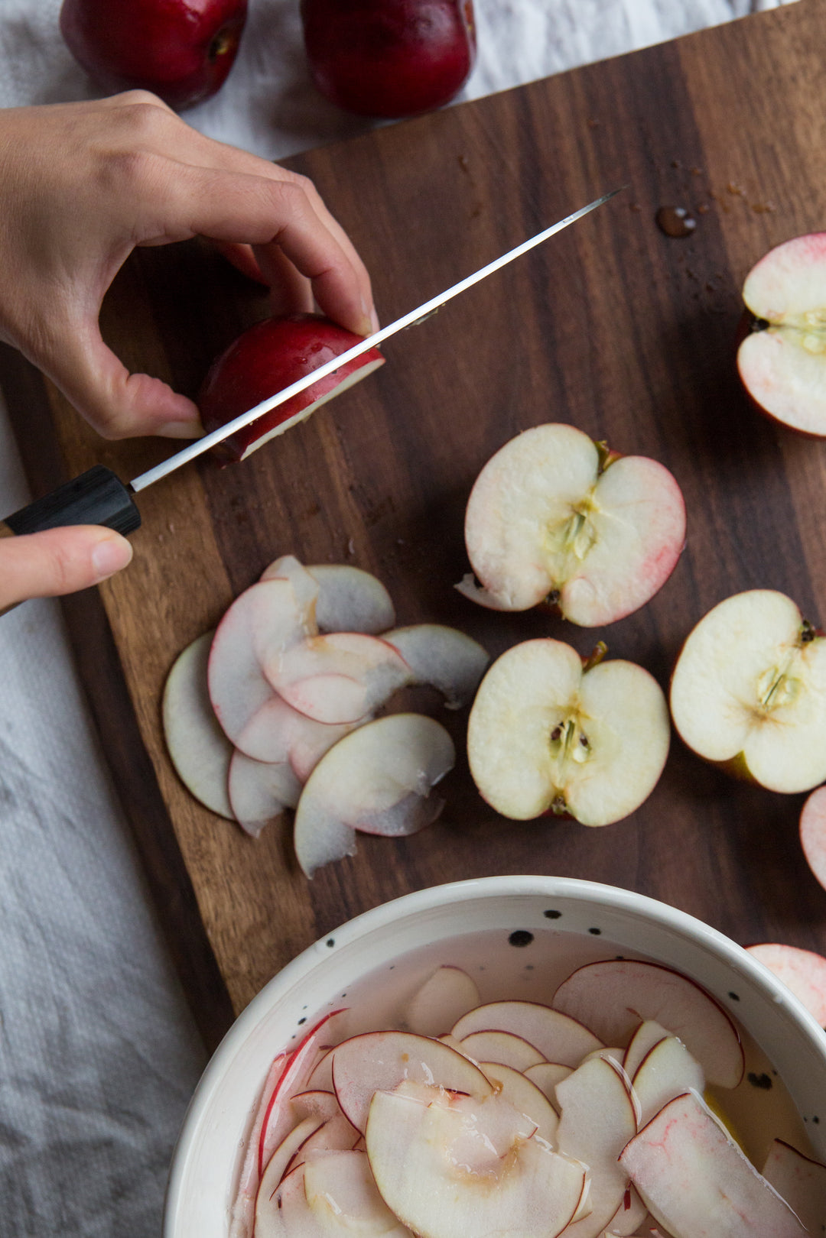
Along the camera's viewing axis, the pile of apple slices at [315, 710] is 451mm out.
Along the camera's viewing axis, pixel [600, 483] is 442mm out.
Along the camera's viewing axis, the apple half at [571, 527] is 441mm out.
